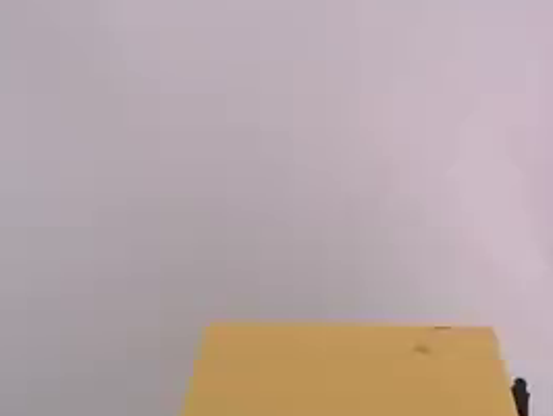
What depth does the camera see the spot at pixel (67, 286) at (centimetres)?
23.9 cm.
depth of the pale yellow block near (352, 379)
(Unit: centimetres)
8.6 cm.
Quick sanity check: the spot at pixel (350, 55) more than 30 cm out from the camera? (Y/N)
N.
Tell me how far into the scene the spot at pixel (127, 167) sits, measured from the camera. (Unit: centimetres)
23.8 cm.
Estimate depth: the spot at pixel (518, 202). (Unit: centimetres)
22.5 cm.
